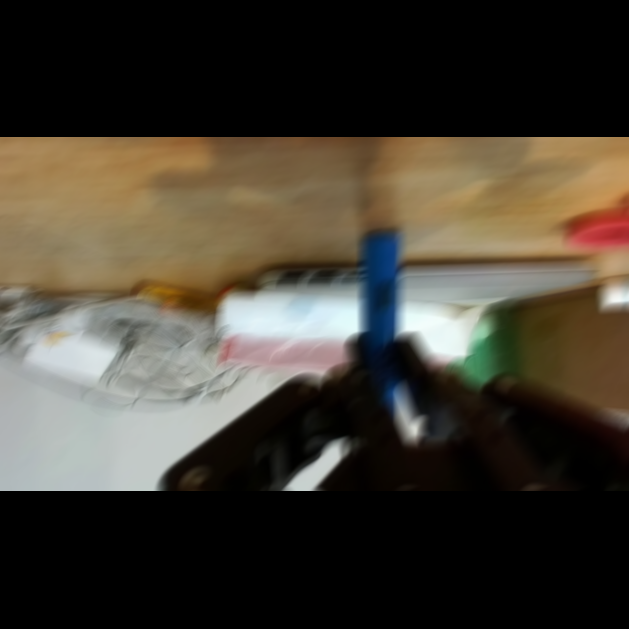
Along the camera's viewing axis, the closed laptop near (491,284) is twenty-three centimetres out.
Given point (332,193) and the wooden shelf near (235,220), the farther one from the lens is the wooden shelf near (235,220).
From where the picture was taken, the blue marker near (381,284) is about sixteen centimetres away.
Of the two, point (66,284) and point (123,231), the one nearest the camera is point (123,231).
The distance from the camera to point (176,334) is thirty-six centimetres.
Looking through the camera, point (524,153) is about ten centimetres away.
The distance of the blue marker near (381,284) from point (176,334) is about twenty-six centimetres.
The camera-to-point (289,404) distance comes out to eleven centimetres.
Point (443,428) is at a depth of eleven centimetres.
